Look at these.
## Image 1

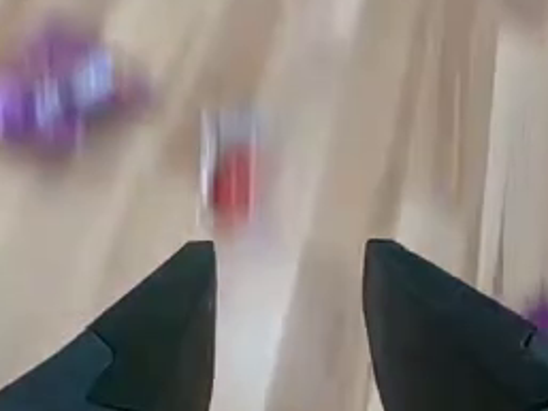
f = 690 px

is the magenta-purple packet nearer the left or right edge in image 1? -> Left.
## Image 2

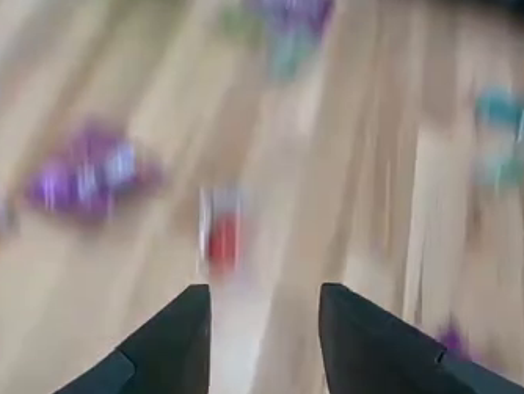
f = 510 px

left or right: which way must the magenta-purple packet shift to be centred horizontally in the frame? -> Right.
